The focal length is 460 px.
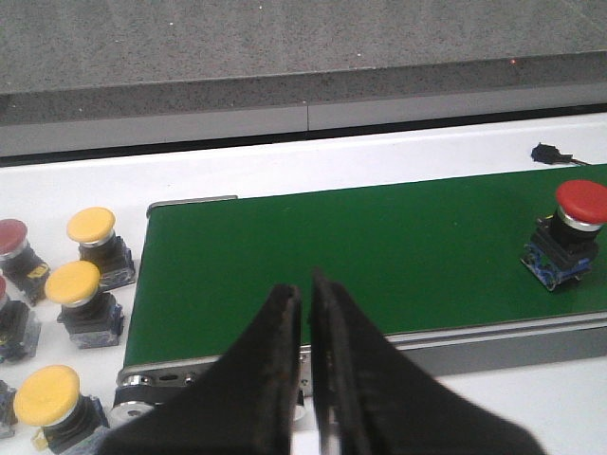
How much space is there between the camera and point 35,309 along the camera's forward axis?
0.422 metres

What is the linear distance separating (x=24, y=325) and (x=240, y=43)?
1.255ft

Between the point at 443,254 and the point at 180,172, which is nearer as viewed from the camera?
the point at 443,254

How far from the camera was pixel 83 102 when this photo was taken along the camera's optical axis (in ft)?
1.691

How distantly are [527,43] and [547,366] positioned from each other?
0.375m

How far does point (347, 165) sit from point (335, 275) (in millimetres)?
224

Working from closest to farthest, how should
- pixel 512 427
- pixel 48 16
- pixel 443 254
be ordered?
1. pixel 512 427
2. pixel 443 254
3. pixel 48 16

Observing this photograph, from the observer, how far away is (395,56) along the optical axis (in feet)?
1.770

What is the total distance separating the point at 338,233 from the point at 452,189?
0.117 meters

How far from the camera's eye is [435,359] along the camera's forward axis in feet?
1.129

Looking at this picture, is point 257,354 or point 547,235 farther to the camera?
point 547,235

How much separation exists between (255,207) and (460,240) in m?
0.174

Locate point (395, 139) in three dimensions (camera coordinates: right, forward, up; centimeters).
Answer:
(11.4, 58.6, 8.4)

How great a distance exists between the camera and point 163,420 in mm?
62

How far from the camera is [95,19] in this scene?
2.050ft

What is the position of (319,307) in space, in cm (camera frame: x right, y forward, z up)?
(0.4, 11.0, -2.4)

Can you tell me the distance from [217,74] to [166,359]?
0.323 meters

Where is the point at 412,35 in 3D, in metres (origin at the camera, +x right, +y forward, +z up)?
(0.133, 0.577, 0.211)

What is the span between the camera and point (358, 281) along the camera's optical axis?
0.350 m

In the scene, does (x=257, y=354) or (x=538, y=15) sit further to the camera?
(x=538, y=15)

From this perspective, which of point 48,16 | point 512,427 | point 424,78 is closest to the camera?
point 512,427

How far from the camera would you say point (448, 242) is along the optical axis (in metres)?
0.374

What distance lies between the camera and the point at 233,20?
2.030 ft
